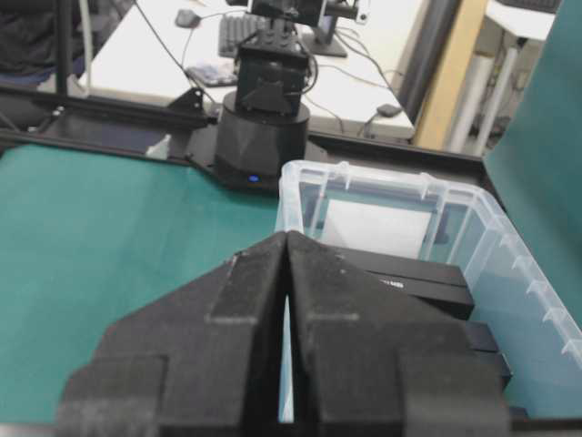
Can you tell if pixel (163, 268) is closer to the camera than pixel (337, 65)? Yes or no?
Yes.
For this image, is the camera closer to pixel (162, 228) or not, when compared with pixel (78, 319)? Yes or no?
No.
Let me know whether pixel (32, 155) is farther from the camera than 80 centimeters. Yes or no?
No.
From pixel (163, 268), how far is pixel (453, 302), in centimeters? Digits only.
23.3
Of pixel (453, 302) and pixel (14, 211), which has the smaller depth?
pixel (453, 302)
